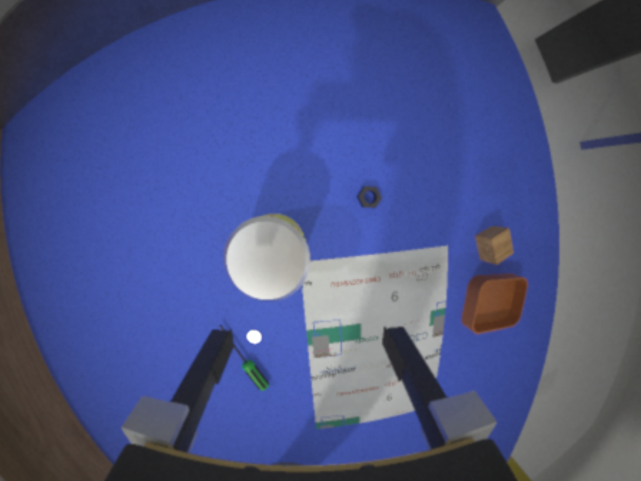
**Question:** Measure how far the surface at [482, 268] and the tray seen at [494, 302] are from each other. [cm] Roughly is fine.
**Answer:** approximately 7 cm

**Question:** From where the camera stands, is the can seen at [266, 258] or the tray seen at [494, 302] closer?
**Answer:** the can

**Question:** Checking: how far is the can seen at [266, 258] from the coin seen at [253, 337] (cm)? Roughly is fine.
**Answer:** approximately 17 cm

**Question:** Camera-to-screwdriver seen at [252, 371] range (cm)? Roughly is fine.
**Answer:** approximately 32 cm

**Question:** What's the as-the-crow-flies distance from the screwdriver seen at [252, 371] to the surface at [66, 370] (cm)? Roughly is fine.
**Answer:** approximately 44 cm

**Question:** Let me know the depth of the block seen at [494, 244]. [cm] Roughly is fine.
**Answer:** approximately 31 cm

